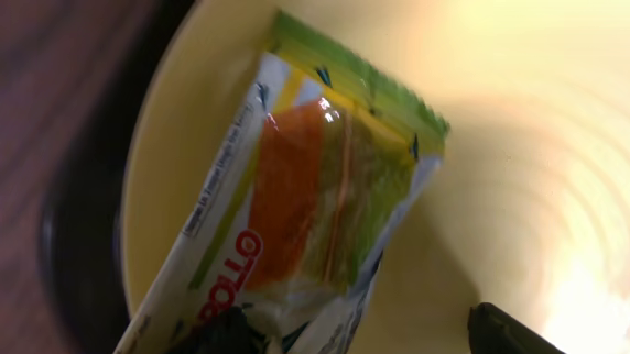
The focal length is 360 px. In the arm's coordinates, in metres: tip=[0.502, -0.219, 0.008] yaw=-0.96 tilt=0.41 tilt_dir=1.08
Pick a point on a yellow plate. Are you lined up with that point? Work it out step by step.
Yellow plate: at (552, 230)
Where the gripper would land: (351, 324)
Error right in the picture: about 0.050 m
Error up in the picture: about 0.026 m
Picture right, in the arm's axes = (cos(yaw), sin(yaw)) = (cos(-0.96), sin(-0.96)) = (0.574, -0.819)
Picture up, in the arm's axes = (-sin(yaw), cos(yaw)) = (0.819, 0.574)
Move = error right * picture right + error up * picture up = 0.050 * (0.574, -0.819) + 0.026 * (0.819, 0.574) = (0.050, -0.026) m
Target = tip + move = (0.502, -0.219) + (0.050, -0.026) = (0.552, -0.245) m
Length of the move = sqrt(0.050^2 + (-0.026)^2) = 0.056 m
Lined up (within 0.02 m)? 0.056 >= 0.02, so no
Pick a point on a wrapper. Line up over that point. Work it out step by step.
Wrapper: at (328, 157)
Where the gripper would land: (351, 324)
Error right in the picture: about -0.006 m
Error up in the picture: about 0.043 m
Picture right, in the arm's axes = (cos(yaw), sin(yaw)) = (cos(-0.96), sin(-0.96)) = (0.574, -0.819)
Picture up, in the arm's axes = (-sin(yaw), cos(yaw)) = (0.819, 0.574)
Move = error right * picture right + error up * picture up = -0.006 * (0.574, -0.819) + 0.043 * (0.819, 0.574) = (0.032, 0.030) m
Target = tip + move = (0.502, -0.219) + (0.032, 0.030) = (0.534, -0.189) m
Length of the move = sqrt(0.032^2 + 0.030^2) = 0.044 m
Lined up already (within 0.02 m)? 0.044 >= 0.02, so no
